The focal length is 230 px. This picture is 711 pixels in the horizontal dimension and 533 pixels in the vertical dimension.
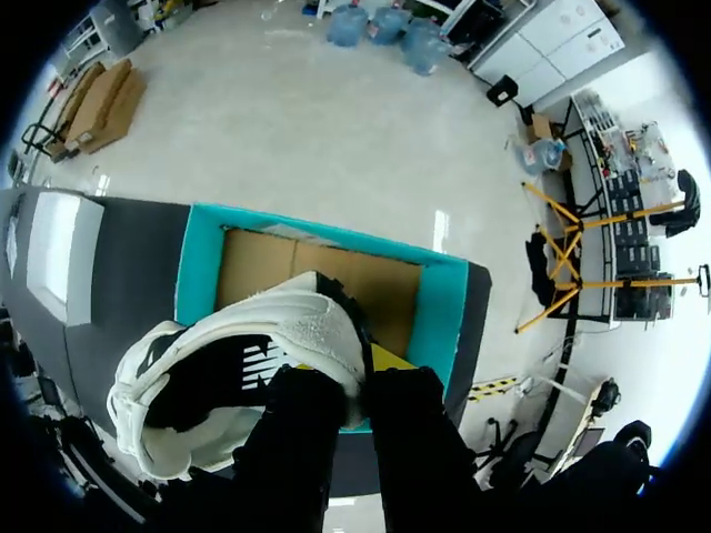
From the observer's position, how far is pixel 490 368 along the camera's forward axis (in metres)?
1.464

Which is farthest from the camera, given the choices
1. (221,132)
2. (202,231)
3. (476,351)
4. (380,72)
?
(380,72)

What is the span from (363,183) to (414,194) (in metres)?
0.329

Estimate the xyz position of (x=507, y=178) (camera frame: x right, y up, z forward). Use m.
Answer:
(1.284, 0.717, 1.633)

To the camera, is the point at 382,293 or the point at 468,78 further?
the point at 468,78

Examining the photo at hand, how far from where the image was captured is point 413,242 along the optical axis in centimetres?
135.4

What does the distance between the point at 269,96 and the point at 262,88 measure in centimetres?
10.6

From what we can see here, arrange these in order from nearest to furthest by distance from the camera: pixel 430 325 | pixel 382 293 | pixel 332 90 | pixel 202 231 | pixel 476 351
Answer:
pixel 202 231, pixel 430 325, pixel 382 293, pixel 476 351, pixel 332 90

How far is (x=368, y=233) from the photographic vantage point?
128.7 centimetres

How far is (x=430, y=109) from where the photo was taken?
1.484m

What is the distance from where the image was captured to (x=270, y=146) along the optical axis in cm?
117.8

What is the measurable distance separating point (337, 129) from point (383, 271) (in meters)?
1.187

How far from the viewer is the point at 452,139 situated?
150.6 cm

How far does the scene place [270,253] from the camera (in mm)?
409

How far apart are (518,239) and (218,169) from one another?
2.202 meters

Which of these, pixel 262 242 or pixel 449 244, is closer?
pixel 262 242

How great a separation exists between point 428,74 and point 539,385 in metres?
3.186

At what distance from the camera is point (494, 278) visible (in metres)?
1.508

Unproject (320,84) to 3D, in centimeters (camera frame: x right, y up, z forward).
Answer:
(-25.5, 122.3, 127.8)

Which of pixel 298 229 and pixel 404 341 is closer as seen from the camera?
pixel 298 229

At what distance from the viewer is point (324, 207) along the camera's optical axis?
1236 mm

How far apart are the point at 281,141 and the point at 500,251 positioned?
1677 millimetres

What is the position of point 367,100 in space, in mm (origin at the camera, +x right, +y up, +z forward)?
(67, 1116, 1354)
